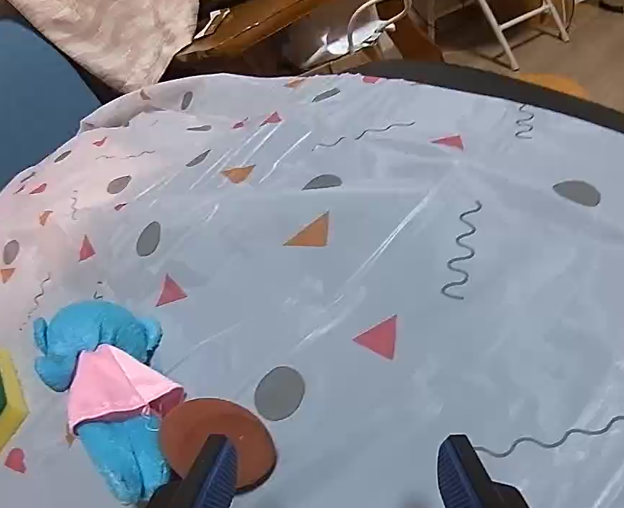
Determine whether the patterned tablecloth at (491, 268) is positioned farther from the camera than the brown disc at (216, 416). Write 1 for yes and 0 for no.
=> 1
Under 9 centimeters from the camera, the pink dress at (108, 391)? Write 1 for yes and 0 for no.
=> 0
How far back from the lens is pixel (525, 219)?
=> 24.2 centimeters
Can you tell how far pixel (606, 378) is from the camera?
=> 16.2 centimeters
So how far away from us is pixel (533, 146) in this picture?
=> 28.2 centimeters
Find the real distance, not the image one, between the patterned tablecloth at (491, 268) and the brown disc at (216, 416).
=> 16.4 centimeters
